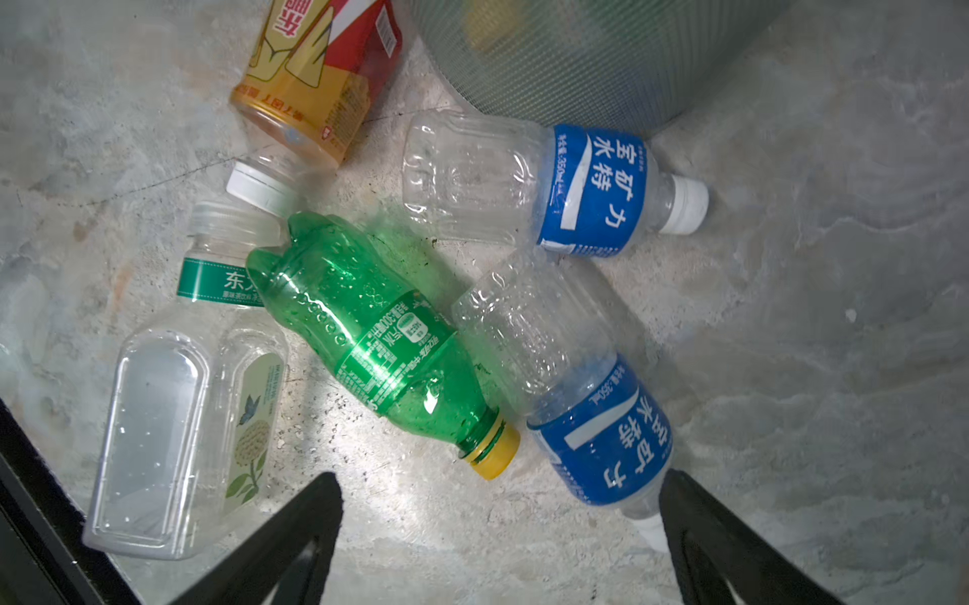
Which side of the green bottle located at 371,326, left or right in the camera view, faces away from the blue-labelled bottle located at 533,326?
Answer:
left
Moving a pointer rightward across the image, is the blue-labelled bottle located at 533,326 reached after the green bottle located at 371,326?
Answer:
yes
